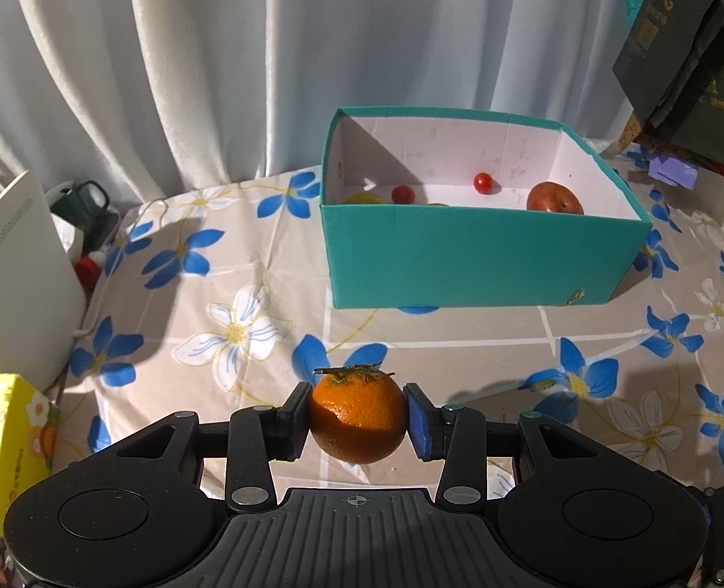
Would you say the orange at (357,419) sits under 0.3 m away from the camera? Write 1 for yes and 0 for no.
1

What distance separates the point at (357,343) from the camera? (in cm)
29 cm

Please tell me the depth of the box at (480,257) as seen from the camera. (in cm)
27 cm

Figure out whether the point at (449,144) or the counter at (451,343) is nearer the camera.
the counter at (451,343)

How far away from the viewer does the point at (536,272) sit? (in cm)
28 cm

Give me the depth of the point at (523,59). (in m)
0.42 m

